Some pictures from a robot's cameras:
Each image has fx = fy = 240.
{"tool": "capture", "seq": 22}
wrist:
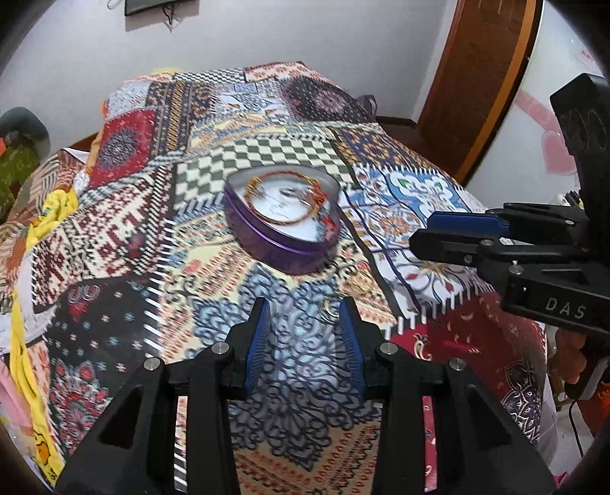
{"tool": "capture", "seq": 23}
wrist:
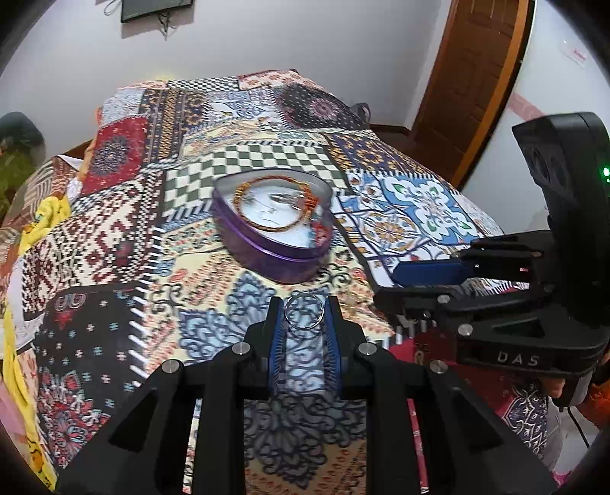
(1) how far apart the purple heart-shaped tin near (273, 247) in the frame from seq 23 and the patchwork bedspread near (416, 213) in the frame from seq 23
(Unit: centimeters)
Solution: Looks like 18.2 cm.
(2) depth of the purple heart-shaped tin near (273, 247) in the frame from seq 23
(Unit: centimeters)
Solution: The camera is 14.1 cm from the purple heart-shaped tin near (273, 247) in the frame from seq 23.
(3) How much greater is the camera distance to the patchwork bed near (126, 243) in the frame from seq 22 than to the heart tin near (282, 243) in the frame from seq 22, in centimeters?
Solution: Around 2.9 cm deeper.
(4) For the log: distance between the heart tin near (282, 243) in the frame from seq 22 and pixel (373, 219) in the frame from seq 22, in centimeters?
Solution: My estimate is 11.6 cm.
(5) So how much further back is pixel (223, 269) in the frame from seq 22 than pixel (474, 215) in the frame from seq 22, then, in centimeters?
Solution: Roughly 4.8 cm.
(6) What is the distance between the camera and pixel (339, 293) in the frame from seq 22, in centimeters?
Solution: It's 16.4 cm away.
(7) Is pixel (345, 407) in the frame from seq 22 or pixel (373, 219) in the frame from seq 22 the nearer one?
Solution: The closer one is pixel (345, 407) in the frame from seq 22.
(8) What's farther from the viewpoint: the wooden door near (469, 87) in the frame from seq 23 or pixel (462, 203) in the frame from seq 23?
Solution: It's the wooden door near (469, 87) in the frame from seq 23.
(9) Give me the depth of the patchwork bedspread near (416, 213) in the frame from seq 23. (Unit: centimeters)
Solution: 24.5 cm, roughly.
